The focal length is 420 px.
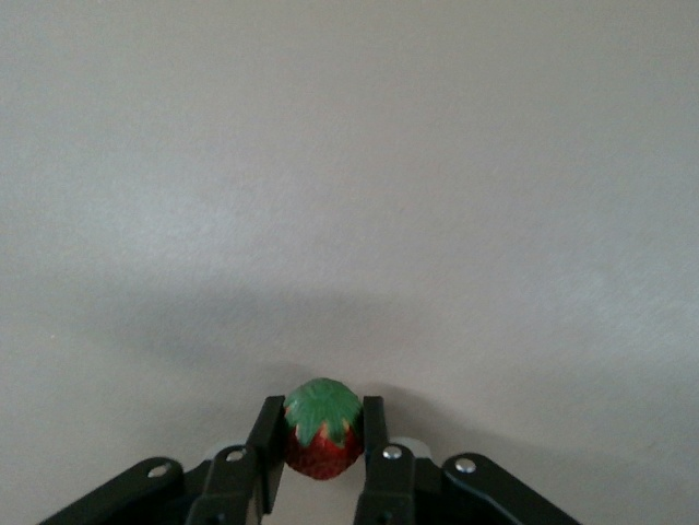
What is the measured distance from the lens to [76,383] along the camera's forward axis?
0.677 feet

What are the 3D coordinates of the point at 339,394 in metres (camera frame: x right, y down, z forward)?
(-0.004, 0.044, 0.144)

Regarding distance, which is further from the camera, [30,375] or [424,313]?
[30,375]

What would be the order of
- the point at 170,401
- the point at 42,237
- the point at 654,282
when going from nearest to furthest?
the point at 654,282 < the point at 170,401 < the point at 42,237

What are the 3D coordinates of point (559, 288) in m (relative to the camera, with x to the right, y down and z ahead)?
(0.082, 0.010, 0.167)

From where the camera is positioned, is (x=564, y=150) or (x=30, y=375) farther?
(x=30, y=375)

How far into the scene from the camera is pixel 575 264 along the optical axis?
16.7 cm

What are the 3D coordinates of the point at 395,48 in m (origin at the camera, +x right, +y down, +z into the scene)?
(0.020, -0.098, 0.191)

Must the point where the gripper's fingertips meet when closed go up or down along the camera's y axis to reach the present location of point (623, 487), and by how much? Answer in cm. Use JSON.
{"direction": "down", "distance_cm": 2.4}

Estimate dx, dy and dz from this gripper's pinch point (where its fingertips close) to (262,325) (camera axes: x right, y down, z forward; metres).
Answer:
(-0.030, -0.032, 0.028)

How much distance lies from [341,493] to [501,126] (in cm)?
16.9

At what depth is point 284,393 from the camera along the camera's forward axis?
18.7 cm

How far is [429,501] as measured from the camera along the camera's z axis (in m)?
0.105

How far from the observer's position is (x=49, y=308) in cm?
21.3

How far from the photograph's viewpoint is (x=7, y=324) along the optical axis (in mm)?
221

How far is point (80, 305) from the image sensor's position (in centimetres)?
21.0

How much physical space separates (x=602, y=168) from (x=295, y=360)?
15.0 centimetres

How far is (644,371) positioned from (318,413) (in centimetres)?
12.5

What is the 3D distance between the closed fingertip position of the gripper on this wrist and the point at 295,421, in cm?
2.9

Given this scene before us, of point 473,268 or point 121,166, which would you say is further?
point 121,166

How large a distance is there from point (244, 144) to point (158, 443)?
0.147 m

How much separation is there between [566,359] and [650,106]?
106 mm

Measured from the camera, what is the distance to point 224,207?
0.202m

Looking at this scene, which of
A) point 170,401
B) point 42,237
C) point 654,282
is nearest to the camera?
point 654,282

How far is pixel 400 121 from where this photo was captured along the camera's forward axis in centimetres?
18.8

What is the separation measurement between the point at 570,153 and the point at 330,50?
0.117 metres

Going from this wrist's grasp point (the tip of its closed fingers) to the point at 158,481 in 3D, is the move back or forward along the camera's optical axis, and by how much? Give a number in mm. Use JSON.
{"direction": "back", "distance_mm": 59}
